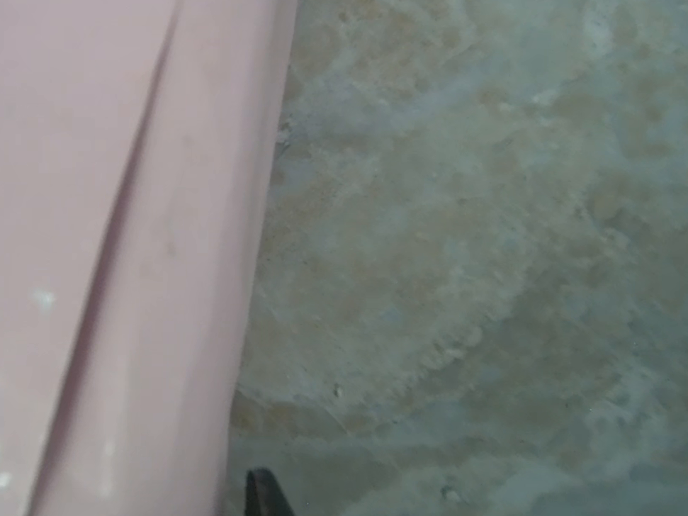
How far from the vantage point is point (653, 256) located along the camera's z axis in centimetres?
14.5

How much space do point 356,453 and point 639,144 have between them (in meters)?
0.102

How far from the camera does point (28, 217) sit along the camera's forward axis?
0.187ft

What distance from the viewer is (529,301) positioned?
0.453ft

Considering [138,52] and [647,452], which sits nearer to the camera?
[138,52]

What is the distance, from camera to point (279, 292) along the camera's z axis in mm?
125

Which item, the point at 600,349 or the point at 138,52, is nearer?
the point at 138,52

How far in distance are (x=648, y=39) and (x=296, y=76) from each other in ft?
0.297

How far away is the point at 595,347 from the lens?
0.141 metres

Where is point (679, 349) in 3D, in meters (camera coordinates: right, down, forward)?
(0.075, 0.019, 0.145)

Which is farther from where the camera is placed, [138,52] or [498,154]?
[498,154]

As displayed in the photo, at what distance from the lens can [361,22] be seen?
135 millimetres

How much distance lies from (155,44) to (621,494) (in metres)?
0.140

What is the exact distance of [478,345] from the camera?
13.5cm

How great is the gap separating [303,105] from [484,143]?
4.7cm

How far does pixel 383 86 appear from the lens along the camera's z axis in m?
0.135

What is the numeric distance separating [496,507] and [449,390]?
27mm

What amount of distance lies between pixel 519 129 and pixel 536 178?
13mm

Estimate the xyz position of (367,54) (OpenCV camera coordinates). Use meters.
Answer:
(0.005, -0.052, 0.134)

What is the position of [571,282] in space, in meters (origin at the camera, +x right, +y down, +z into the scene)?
(0.052, 0.005, 0.141)

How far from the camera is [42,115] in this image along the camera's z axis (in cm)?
5.8
